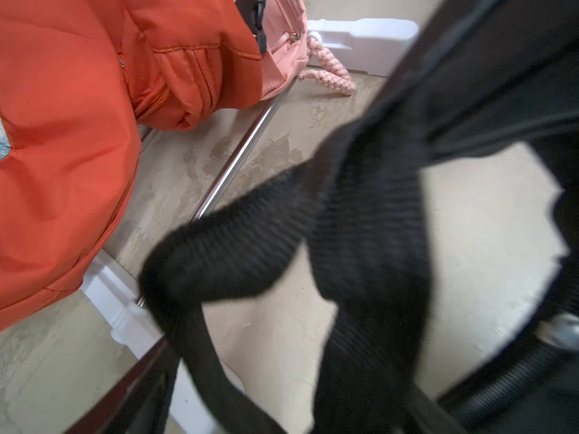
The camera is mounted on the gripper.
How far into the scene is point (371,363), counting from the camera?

59 millimeters

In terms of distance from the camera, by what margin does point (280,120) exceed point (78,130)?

135 millimeters

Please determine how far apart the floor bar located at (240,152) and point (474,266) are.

256 millimeters

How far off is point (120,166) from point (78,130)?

41 millimeters

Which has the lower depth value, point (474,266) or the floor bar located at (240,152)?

point (474,266)

